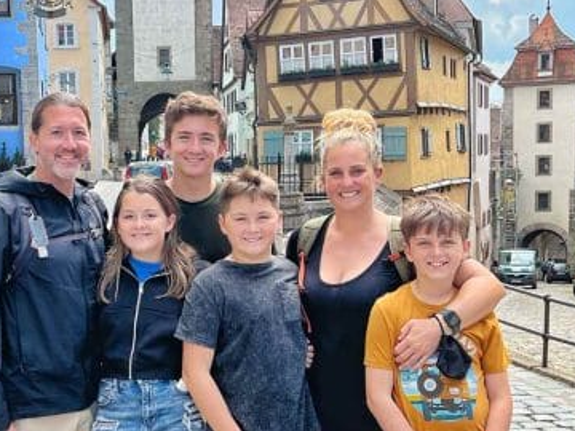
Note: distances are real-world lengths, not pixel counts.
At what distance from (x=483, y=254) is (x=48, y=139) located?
4993 cm

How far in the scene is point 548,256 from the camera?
6100 cm

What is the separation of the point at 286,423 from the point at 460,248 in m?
0.77

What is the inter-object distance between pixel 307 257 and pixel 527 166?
5740 cm

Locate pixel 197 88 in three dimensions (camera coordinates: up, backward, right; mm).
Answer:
(5912, -47308, -4223)

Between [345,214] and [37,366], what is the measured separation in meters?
1.15

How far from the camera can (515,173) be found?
5925cm

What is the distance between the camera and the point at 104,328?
3.23 metres

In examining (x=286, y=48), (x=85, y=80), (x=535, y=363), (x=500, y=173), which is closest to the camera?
(x=535, y=363)

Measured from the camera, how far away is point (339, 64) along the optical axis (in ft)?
110

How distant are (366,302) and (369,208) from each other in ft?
1.15

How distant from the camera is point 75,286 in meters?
3.23

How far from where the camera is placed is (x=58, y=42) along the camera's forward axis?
51.1 metres

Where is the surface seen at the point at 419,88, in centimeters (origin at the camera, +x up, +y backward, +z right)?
(411, -3392, 422)

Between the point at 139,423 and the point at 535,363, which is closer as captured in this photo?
the point at 139,423

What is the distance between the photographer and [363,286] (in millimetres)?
3367

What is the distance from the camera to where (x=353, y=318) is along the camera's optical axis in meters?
3.34

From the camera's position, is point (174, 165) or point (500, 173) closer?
point (174, 165)

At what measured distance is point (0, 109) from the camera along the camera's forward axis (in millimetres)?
33047

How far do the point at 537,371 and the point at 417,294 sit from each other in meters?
6.86

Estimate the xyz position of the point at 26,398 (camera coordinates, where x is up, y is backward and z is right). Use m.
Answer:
(-0.59, -3.16, -0.84)

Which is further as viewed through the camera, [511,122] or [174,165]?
[511,122]

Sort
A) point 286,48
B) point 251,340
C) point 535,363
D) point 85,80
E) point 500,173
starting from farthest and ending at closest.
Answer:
point 500,173, point 85,80, point 286,48, point 535,363, point 251,340
